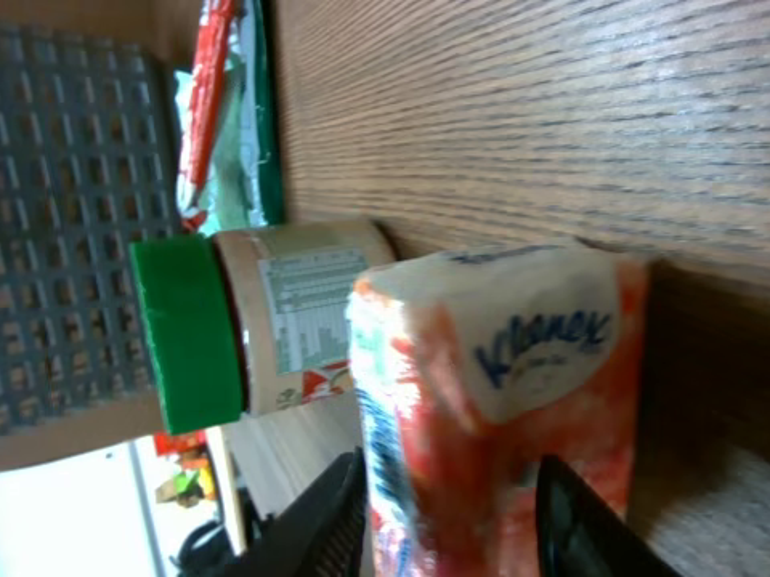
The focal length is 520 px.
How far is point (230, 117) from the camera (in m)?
0.29
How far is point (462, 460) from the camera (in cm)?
8.1
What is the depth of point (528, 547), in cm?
9.5
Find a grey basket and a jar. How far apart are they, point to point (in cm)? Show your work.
Grey basket: pixel (58, 169), depth ≈ 47.0 cm
Jar: pixel (243, 289), depth ≈ 15.8 cm
Gap in the image plane ≈ 31.4 cm
Depth gap = 47.0 - 15.8 = 31.2 cm
Total distance = sqrt(gap in the image plane^2 + depth gap^2) = sqrt(31.4^2 + 31.2^2) = 44.3 cm
